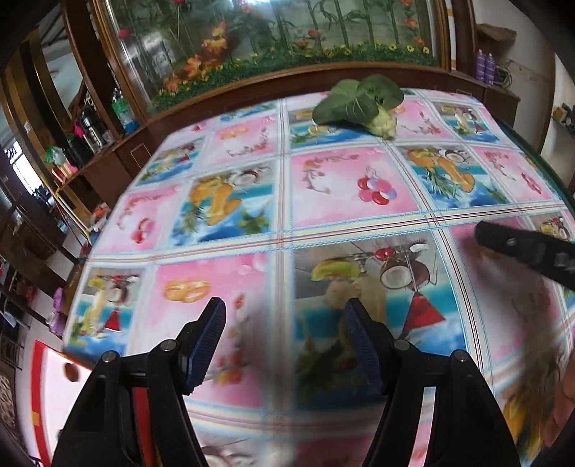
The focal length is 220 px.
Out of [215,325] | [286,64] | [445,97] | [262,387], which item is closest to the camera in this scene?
[215,325]

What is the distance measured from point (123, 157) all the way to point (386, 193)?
4.616ft

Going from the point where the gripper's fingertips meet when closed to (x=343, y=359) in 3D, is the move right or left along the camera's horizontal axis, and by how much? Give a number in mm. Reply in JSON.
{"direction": "right", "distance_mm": 38}

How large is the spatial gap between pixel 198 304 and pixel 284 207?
0.407 ft

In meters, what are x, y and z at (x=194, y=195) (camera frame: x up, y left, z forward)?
(0.063, 0.120, 0.274)

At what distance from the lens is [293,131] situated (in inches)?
12.81

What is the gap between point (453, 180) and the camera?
0.20 m

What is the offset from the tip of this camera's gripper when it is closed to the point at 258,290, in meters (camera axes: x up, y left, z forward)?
(-0.002, 0.021, 0.040)

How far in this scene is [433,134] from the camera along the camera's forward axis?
25.9 centimetres

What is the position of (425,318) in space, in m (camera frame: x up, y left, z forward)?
(-0.053, -0.098, 0.126)

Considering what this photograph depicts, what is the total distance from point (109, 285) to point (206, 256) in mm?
149

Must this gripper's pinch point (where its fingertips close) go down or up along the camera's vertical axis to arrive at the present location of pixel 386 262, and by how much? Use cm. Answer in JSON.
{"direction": "up", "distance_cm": 1.9}

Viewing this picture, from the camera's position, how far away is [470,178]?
19.2 cm

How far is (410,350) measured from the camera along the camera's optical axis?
69 mm

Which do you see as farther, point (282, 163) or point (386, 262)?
point (282, 163)

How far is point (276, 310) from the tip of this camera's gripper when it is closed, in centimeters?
3.2

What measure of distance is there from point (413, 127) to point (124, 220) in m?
0.48

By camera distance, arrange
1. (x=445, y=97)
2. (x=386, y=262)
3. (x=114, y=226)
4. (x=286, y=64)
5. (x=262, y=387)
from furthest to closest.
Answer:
(x=286, y=64), (x=445, y=97), (x=114, y=226), (x=386, y=262), (x=262, y=387)

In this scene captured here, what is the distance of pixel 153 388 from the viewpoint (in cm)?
4.9

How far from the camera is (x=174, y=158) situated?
1.198 feet

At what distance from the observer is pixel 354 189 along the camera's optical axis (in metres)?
0.22

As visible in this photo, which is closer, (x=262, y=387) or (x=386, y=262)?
(x=262, y=387)

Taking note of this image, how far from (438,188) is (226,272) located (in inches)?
9.16

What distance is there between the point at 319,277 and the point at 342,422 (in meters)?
0.11

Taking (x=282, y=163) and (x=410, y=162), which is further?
(x=282, y=163)

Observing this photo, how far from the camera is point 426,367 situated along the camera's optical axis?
6.2 cm

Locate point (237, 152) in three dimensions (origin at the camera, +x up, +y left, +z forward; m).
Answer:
(0.143, 0.075, 0.323)
